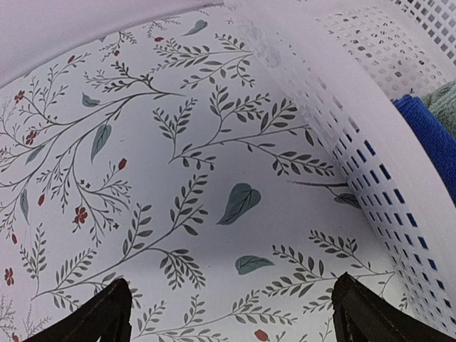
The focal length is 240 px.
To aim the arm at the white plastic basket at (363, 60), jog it 120mm to the right and 99mm up.
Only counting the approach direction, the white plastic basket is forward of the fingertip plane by 141mm.
